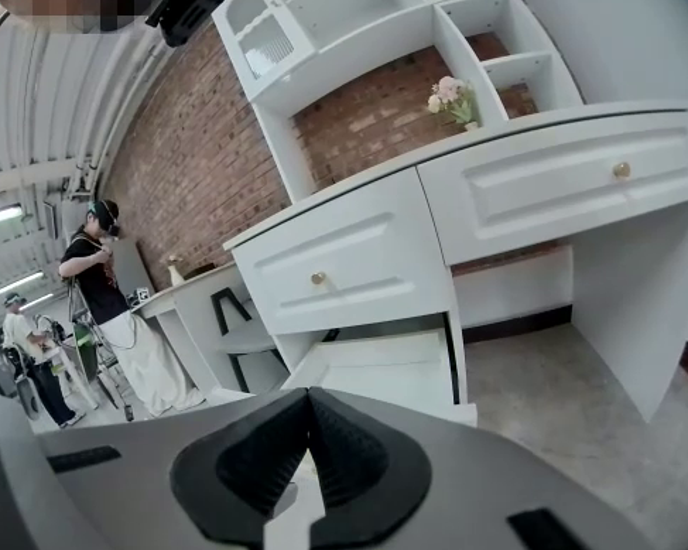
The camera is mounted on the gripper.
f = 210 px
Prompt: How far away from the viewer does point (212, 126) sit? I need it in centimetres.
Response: approximately 103 cm

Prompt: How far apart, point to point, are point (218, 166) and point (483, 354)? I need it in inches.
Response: approximately 69 in

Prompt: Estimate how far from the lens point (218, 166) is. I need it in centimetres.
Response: approximately 111 cm

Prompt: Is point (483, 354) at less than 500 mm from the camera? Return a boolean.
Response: false

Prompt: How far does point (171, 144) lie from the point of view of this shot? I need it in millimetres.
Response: approximately 1158 mm

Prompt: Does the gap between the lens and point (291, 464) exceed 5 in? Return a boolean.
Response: false

